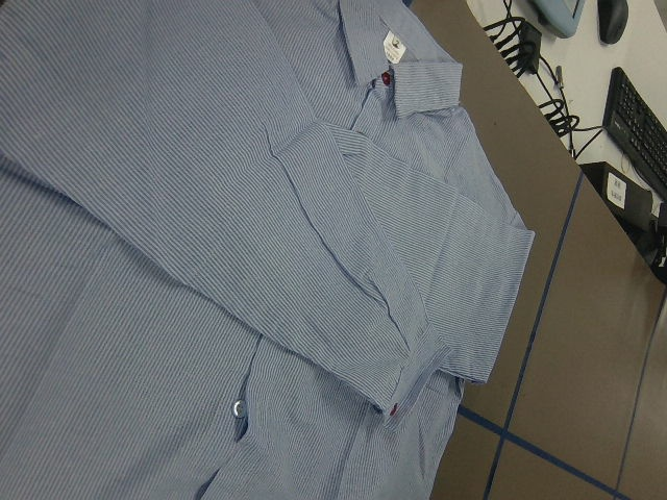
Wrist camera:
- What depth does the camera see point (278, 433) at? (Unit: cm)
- 39.9 centimeters
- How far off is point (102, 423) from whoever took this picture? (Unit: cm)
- 31.5 centimeters
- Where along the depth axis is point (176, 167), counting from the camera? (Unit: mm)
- 340 millimeters
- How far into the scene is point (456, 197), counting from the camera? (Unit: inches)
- 20.9 inches
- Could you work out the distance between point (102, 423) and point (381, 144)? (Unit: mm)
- 331 millimeters
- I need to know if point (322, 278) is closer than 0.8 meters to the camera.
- yes
